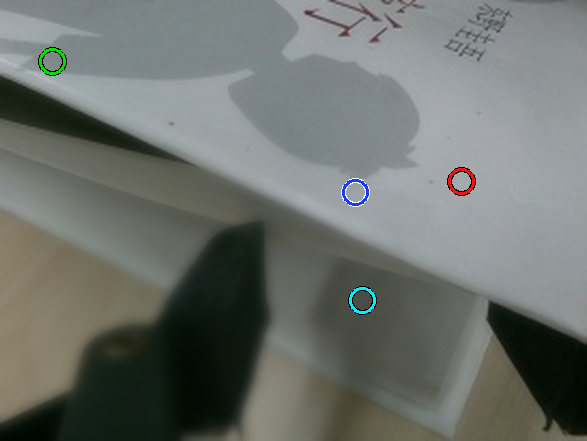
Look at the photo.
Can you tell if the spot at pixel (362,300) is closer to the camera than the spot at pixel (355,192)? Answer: No.
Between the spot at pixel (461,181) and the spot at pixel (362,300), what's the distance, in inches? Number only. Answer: 3.6
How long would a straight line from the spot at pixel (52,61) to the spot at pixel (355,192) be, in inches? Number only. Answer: 2.0
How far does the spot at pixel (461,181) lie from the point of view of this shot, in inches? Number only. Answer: 2.5
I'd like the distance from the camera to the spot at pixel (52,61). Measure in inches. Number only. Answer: 2.9
